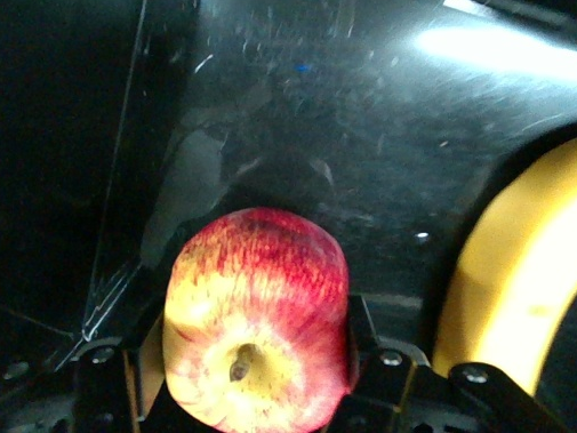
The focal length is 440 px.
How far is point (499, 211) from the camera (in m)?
0.18
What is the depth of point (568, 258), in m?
0.17
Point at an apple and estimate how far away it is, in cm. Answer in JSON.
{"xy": [255, 350], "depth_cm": 14.0}
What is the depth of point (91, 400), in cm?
9.3
